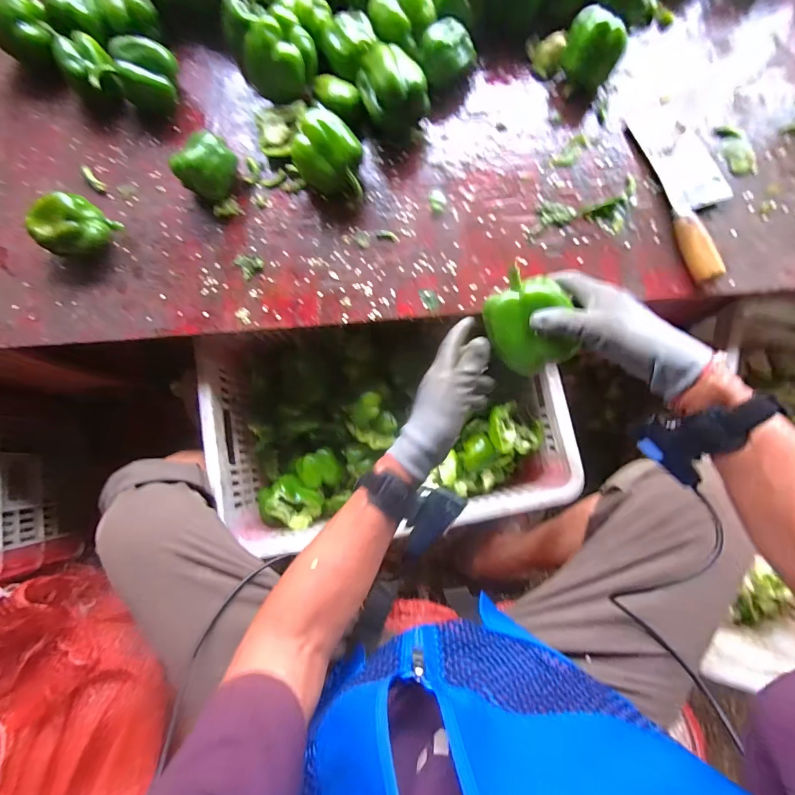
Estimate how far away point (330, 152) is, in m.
0.460
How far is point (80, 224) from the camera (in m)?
0.482
